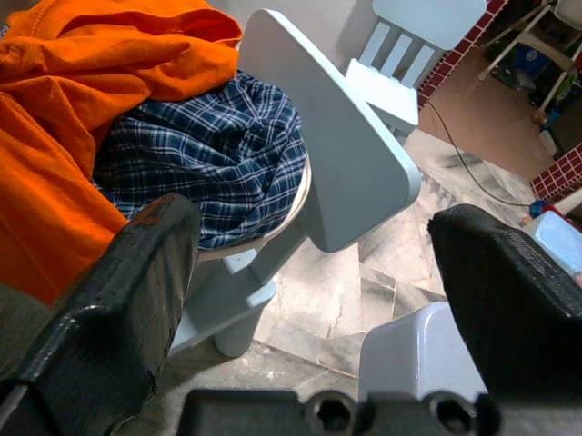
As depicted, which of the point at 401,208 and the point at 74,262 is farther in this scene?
the point at 401,208

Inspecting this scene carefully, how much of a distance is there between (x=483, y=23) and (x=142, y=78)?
135.5cm

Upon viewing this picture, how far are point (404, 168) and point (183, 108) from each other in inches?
9.21

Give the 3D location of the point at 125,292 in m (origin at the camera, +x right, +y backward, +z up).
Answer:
(-0.027, -0.061, -0.013)

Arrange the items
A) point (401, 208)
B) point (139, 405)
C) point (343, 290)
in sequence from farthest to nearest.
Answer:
point (343, 290)
point (401, 208)
point (139, 405)

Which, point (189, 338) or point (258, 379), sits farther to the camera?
point (258, 379)

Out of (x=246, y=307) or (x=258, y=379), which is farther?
(x=258, y=379)

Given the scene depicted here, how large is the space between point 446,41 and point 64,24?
1.299 m

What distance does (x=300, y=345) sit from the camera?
928mm

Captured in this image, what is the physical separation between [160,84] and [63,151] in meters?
0.089

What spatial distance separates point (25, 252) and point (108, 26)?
0.625 feet

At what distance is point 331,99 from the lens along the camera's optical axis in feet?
1.465

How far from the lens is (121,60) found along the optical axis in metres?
0.276

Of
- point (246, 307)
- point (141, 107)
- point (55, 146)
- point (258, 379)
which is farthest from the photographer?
point (258, 379)

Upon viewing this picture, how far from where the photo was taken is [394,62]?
1.350 metres

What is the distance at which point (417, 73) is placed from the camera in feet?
4.470

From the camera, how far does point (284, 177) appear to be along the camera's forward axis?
1.118ft

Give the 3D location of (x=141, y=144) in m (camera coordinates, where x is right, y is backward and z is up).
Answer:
(-0.117, -0.291, 0.056)

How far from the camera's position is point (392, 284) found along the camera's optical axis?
1167mm

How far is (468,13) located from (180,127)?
126.7cm

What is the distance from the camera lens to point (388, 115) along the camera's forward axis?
4.016ft

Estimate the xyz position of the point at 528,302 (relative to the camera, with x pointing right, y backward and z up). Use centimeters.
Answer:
(4.2, -6.5, -1.5)

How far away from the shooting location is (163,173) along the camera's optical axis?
0.296 metres
